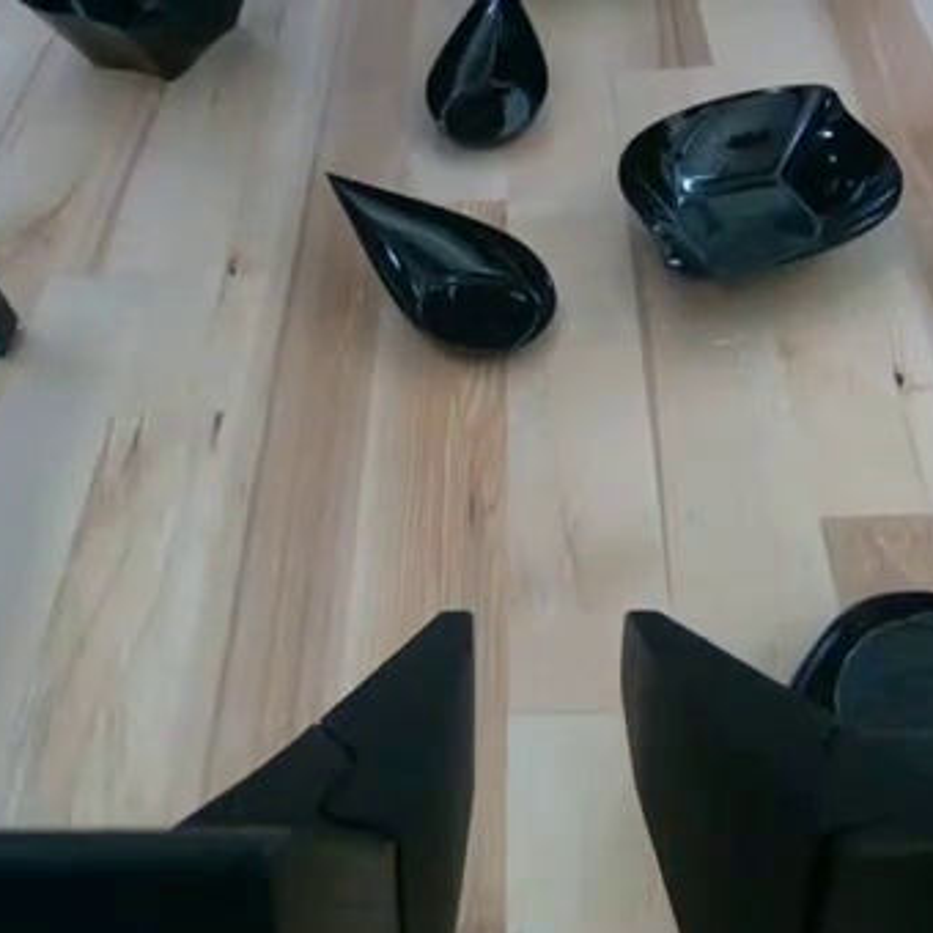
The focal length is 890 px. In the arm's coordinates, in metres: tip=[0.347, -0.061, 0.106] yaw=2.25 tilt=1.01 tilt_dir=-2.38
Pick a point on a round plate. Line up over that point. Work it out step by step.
Round plate: pixel (928, 684)
Where the gripper would land: (586, 893)
Error right in the image ≈ 0.084 m
Error up in the image ≈ 0.042 m
Image right, in the arm's axes = (cos(yaw), sin(yaw)) = (cos(2.25), sin(2.25)) = (-0.628, 0.778)
Image up, in the arm's axes = (-sin(yaw), cos(yaw)) = (-0.778, -0.628)
Move = error right × image right + error up × image up = 0.084 × (-0.628, 0.778) + 0.042 × (-0.778, -0.628) = (-0.085, 0.039) m
Target = tip + move = (0.347, -0.061) + (-0.085, 0.039) = (0.262, -0.022) m
Length of the move = √((-0.085)² + 0.039²) = 0.094 m
Lined up before the move (within 0.02 m)? 0.094 ≥ 0.02, so no
